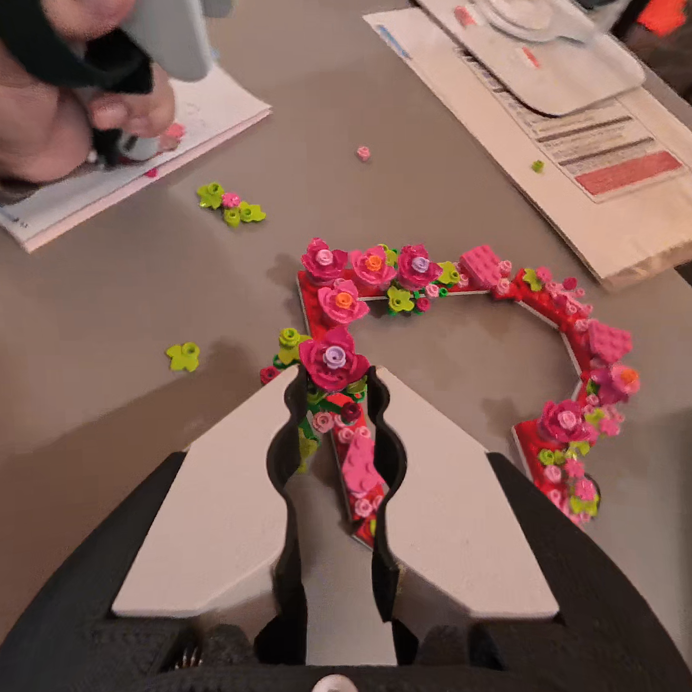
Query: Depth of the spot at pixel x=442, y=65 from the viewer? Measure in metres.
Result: 0.370
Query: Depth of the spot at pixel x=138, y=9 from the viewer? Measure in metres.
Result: 0.152
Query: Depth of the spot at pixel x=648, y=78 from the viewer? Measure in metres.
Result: 0.443
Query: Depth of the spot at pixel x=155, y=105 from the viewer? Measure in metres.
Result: 0.204
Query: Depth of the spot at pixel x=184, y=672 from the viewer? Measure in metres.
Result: 0.047
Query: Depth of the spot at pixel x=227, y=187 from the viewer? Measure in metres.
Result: 0.258
